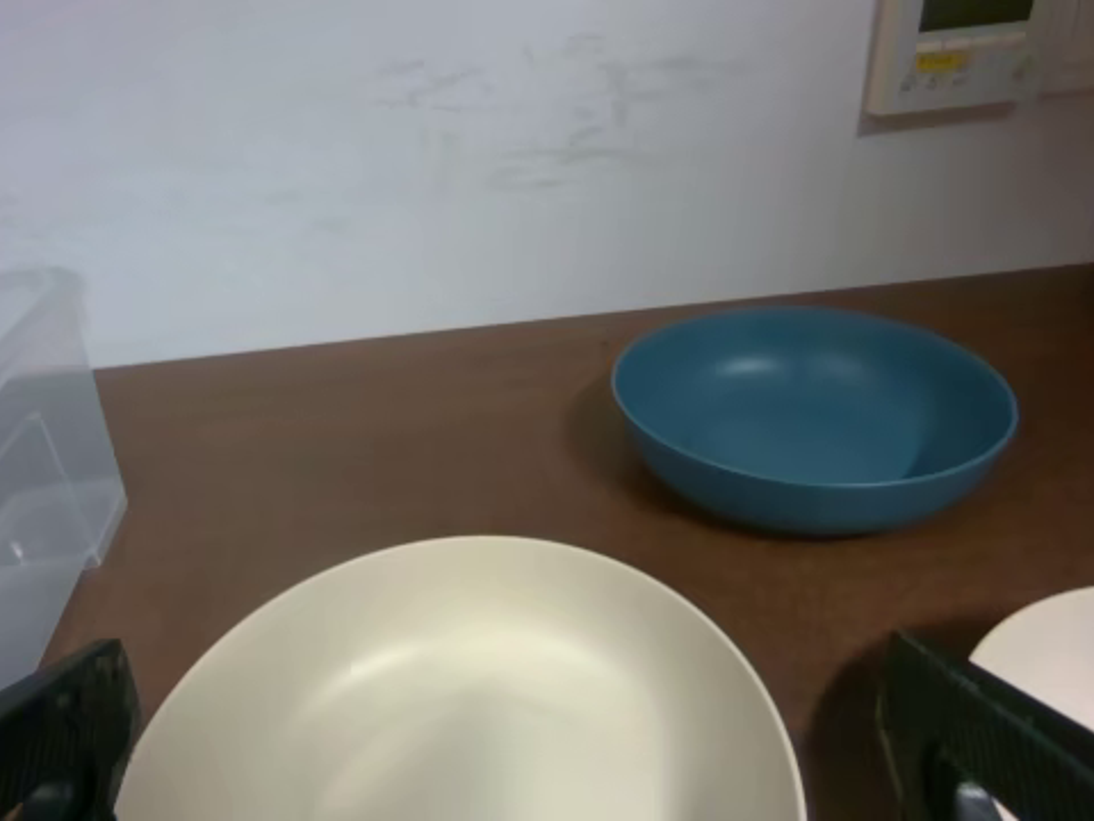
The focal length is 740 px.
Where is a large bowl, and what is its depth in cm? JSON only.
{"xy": [479, 680], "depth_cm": 29.6}
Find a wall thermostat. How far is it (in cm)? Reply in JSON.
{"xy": [956, 58], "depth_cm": 55.1}
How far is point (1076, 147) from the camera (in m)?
0.59
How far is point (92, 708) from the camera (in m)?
0.09
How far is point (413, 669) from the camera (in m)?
0.30
